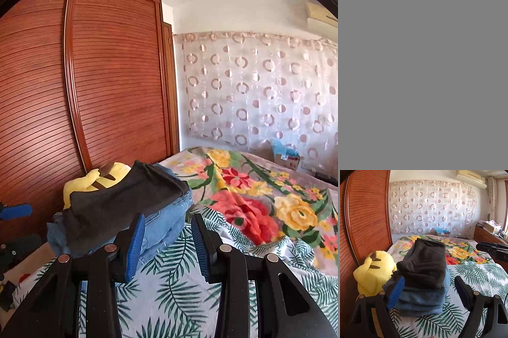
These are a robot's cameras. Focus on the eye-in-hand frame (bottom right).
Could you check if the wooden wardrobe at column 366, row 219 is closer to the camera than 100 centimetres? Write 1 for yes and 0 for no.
1
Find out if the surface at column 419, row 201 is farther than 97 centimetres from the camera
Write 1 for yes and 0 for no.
1
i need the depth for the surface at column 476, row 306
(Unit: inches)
approximately 1.8 inches
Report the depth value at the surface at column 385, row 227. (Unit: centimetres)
approximately 92.1 centimetres
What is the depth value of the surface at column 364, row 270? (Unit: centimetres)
approximately 35.7 centimetres
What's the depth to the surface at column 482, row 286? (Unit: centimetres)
approximately 26.5 centimetres
